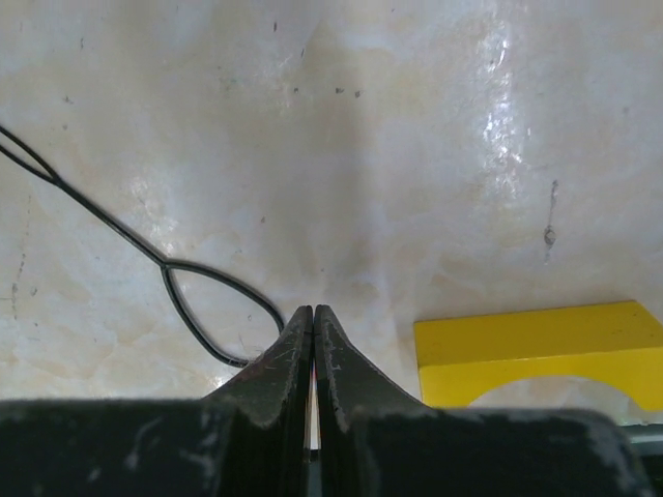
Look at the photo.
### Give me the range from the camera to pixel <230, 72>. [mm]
From where the picture was taken, pixel <230, 72> is about 132 mm away.

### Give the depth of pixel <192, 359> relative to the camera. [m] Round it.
The estimated depth of pixel <192, 359> from the camera is 0.18 m.

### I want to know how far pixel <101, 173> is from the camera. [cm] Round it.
Pixel <101, 173> lies at roughly 15 cm from the camera.

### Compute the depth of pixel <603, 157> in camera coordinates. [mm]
Pixel <603, 157> sits 132 mm from the camera.

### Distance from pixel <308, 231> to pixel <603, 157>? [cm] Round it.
A straight line from pixel <603, 157> to pixel <308, 231> would be 9 cm long.

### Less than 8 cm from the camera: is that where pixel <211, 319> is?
No

